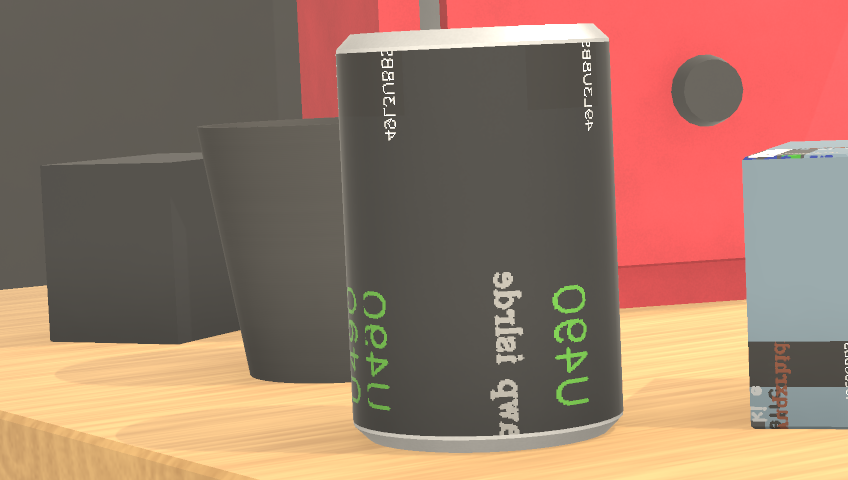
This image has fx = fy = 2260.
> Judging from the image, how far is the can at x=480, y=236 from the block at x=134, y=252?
I'd say 30.2 cm.
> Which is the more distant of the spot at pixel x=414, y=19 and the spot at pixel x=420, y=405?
The spot at pixel x=414, y=19, I'd say.
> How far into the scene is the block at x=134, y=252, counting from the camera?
About 85.4 cm.
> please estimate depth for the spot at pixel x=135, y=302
I'd say 85.6 cm.
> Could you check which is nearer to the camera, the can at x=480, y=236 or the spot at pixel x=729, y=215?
The can at x=480, y=236, it seems.
